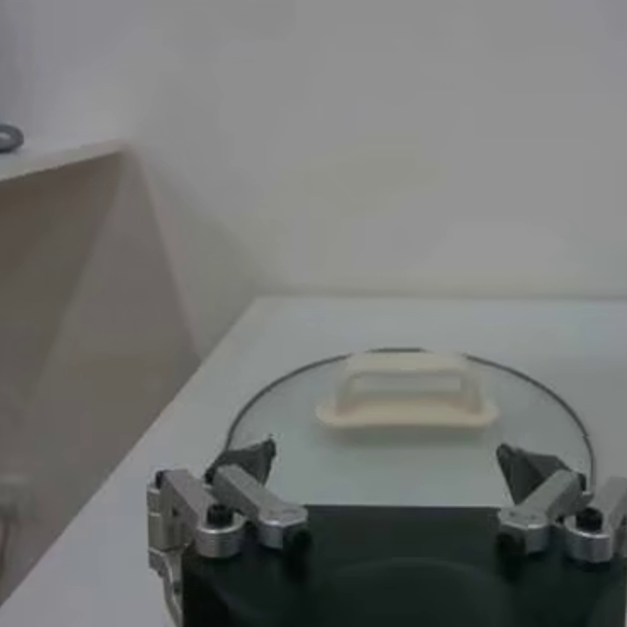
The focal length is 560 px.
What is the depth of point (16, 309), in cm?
82.1
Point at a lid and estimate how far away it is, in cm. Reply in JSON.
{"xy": [404, 464], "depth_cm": 41.8}
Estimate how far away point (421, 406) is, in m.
0.422
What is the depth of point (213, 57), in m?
0.653
